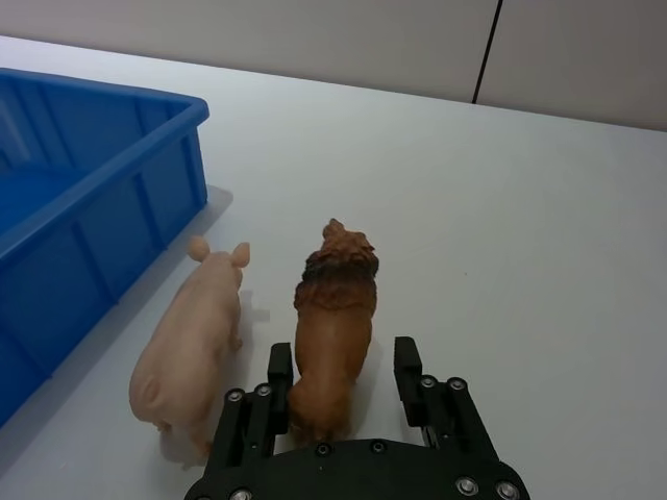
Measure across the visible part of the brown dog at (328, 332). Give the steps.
Physical size ≈ 2.9 cm
Edge pixels: (296, 330), (371, 335)
Size in the image = √((371 - 296)² + (335 - 330)²) = 75 px
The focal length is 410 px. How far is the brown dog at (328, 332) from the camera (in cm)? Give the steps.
Distance from the camera = focal length · physical size / size in the image = 410 · 2.9 / 75 = 15.9 cm
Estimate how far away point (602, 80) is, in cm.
42.5
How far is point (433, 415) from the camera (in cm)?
13.6
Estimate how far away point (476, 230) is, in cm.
30.0
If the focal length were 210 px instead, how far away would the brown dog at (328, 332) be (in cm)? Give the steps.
Distance from the camera = focal length · physical size / size in the image = 210 · 2.9 / 75 = 8.1 cm
